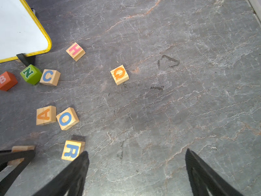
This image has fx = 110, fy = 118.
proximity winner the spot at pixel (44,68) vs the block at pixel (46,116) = block at pixel (46,116)
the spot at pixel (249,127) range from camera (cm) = 19.2
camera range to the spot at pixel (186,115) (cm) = 21.0
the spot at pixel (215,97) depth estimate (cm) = 21.2
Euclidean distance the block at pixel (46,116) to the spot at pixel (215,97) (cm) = 33.9
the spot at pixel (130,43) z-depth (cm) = 26.8
